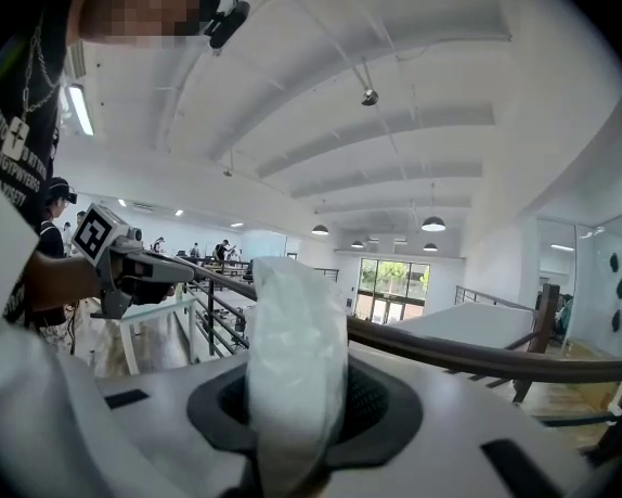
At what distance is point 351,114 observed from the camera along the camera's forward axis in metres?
2.227

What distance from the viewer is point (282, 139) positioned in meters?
2.966

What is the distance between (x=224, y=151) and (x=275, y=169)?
4.222 feet

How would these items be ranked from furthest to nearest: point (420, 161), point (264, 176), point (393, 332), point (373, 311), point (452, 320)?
point (373, 311), point (264, 176), point (420, 161), point (452, 320), point (393, 332)

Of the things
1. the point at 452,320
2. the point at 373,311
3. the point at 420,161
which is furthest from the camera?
the point at 373,311

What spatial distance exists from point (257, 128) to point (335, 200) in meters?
3.281

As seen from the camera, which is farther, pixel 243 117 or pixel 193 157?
pixel 193 157

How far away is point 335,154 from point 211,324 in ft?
12.041

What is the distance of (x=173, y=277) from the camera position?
21.6 cm

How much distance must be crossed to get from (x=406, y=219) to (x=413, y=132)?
11.457 ft

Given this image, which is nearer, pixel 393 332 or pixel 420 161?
pixel 393 332

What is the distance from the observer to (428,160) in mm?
2790

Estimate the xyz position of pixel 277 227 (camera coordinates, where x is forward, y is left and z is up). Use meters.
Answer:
(5.063, 1.035, 0.685)

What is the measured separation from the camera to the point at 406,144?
100.76 inches

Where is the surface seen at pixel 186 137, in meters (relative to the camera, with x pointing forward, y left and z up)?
(2.551, 2.537, 2.345)

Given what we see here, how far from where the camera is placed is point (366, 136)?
255.0 centimetres

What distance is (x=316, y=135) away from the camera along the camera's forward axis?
2.819 m

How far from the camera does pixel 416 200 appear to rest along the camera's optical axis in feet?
13.846

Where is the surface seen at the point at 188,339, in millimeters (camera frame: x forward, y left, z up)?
(1537, 1498, -1071)

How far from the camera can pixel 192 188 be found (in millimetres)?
3453

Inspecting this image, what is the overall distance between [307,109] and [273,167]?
1924 millimetres

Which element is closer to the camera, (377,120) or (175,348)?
(175,348)

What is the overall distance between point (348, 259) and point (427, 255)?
127.92 inches
